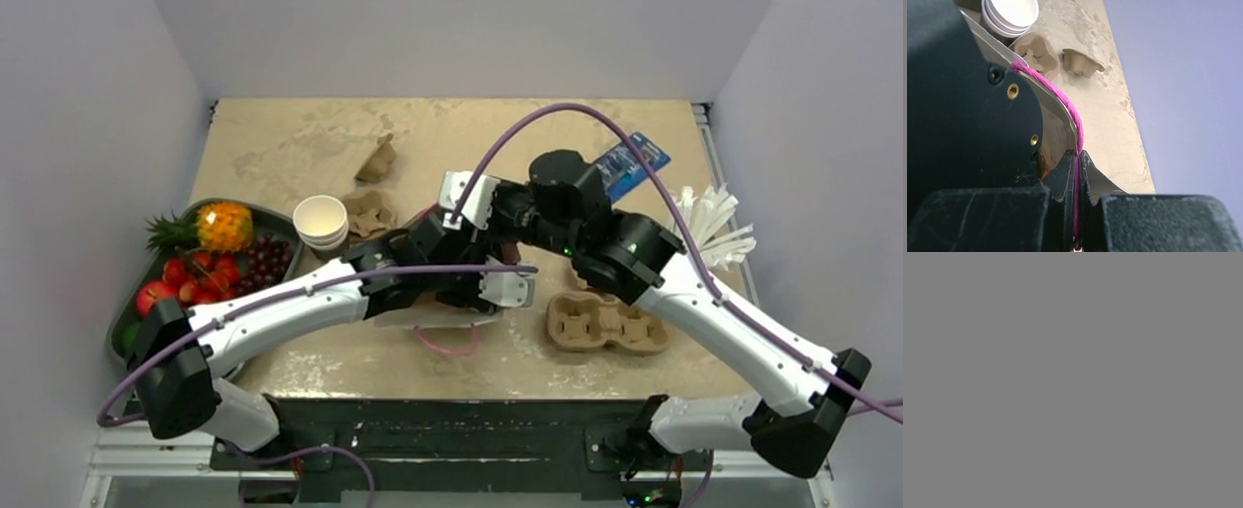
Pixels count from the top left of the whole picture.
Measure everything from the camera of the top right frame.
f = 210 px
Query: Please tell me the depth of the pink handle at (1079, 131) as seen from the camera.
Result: In camera coordinates, the pink handle at (1079, 131) has a depth of 13.2 cm.
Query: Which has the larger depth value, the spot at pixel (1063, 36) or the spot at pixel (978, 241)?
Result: Of the spot at pixel (1063, 36) and the spot at pixel (978, 241), the one sitting further away is the spot at pixel (1063, 36).
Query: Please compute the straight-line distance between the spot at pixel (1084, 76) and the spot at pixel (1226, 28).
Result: The spot at pixel (1226, 28) lies at a distance from the spot at pixel (1084, 76) of about 36.5 cm.
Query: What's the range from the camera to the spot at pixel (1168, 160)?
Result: The camera is separated from the spot at pixel (1168, 160) by 65.8 cm.
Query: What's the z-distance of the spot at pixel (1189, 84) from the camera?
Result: Relative to the camera, the spot at pixel (1189, 84) sits at a depth of 56.5 cm.
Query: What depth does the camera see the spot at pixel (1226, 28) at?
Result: From where the picture was taken, the spot at pixel (1226, 28) is about 48.2 cm away.
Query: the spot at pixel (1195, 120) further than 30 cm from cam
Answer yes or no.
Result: Yes
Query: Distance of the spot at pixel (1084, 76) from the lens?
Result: The z-distance from the camera to the spot at pixel (1084, 76) is 60.3 cm.
